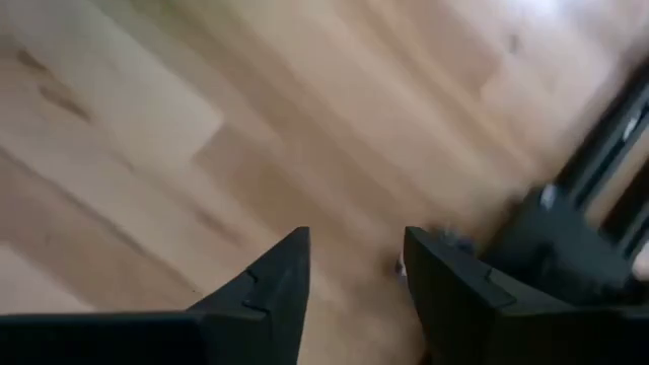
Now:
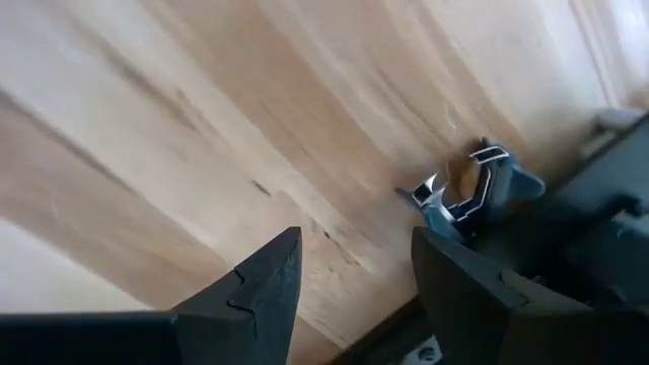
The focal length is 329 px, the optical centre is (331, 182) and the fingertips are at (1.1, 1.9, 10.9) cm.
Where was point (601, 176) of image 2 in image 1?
[523, 235]
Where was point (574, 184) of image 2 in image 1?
[503, 242]
